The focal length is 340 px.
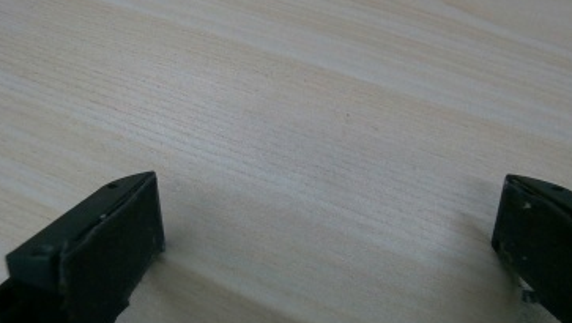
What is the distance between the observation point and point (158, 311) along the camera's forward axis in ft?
0.295

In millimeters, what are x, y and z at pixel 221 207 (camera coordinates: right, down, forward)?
(-19, 14, 103)

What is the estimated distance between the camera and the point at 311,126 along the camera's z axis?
0.376 ft

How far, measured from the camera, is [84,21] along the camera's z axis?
0.464ft

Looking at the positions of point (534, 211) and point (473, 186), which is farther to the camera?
point (473, 186)

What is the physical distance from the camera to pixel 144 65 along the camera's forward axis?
13.0 centimetres

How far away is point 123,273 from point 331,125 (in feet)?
0.245

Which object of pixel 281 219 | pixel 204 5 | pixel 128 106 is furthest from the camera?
pixel 204 5

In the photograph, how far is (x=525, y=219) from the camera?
7.3 cm

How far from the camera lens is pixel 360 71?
0.410 ft

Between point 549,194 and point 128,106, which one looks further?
point 128,106

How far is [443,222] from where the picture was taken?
3.86 inches

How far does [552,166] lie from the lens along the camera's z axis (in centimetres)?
10.5

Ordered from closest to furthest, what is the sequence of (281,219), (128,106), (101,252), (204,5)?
(101,252) < (281,219) < (128,106) < (204,5)

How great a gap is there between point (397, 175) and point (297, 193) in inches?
1.25

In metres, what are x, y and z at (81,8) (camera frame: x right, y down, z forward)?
(-0.085, -0.064, 0.145)

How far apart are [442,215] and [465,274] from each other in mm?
17

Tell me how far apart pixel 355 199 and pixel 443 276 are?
0.032 meters

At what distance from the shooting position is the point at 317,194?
104 mm

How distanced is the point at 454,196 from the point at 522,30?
0.271 feet

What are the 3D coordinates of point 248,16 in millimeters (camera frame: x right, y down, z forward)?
(-15, -59, 140)

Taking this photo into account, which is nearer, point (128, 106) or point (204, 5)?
point (128, 106)

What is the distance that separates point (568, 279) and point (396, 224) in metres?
0.042
